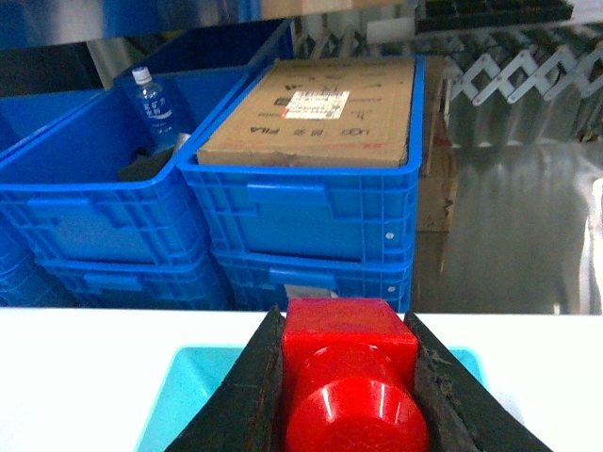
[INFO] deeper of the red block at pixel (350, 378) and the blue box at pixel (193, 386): The blue box
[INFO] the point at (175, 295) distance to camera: 63.8 cm
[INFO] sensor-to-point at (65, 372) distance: 53.5 cm
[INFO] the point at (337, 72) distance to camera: 71.2 cm
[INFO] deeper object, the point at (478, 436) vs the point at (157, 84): The point at (157, 84)
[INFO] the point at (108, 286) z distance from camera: 62.7 cm
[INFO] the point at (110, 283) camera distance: 62.5 cm
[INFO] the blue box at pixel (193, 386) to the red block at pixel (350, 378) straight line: 40.6 cm
